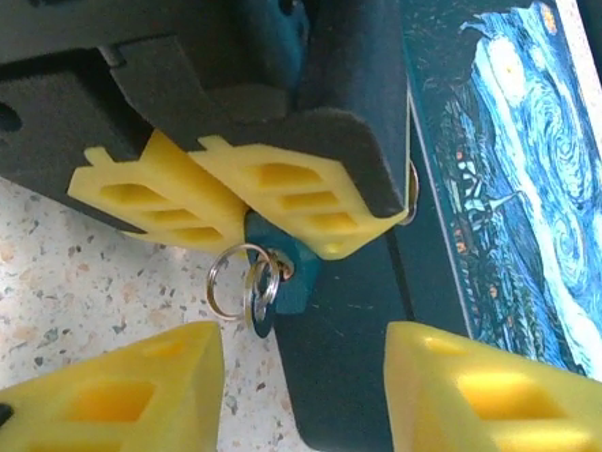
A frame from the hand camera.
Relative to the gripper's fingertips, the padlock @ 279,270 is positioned 0.5 cm to the left, 0.3 cm up and 1.7 cm forward.
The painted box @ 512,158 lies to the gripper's right.
